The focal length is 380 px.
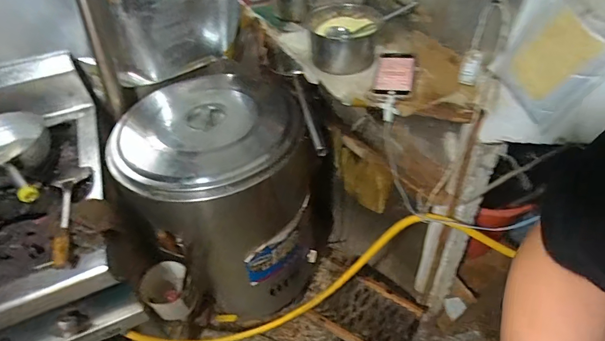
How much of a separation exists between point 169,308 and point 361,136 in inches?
29.01

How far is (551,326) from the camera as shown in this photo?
1.113ft

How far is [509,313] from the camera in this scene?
0.365 metres

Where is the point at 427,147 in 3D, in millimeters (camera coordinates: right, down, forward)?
(301, -56, 902)

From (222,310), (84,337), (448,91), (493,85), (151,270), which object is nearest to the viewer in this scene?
(493,85)

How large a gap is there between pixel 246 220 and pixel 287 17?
0.650 m

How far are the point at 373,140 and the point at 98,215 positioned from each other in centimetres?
76.9

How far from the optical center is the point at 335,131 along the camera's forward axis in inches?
41.31

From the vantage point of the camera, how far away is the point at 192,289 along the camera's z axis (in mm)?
1060

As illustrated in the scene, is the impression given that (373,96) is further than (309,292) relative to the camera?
No

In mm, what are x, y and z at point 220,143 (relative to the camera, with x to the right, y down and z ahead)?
(-234, -79, 1088)

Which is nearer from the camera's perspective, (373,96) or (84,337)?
(373,96)

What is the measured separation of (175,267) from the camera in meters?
1.051

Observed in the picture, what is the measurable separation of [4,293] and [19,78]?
69.7 centimetres

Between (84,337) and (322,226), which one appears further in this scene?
(322,226)

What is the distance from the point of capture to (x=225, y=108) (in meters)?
1.129

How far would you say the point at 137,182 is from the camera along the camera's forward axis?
93.6 cm

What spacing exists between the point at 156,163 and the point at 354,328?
0.754 metres

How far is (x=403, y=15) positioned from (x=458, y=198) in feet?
1.392

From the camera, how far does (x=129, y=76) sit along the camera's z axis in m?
1.243

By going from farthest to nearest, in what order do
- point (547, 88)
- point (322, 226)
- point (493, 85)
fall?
point (322, 226)
point (493, 85)
point (547, 88)

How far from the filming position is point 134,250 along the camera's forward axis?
38.44 inches

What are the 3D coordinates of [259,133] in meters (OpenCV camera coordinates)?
(-0.133, -0.116, 1.181)
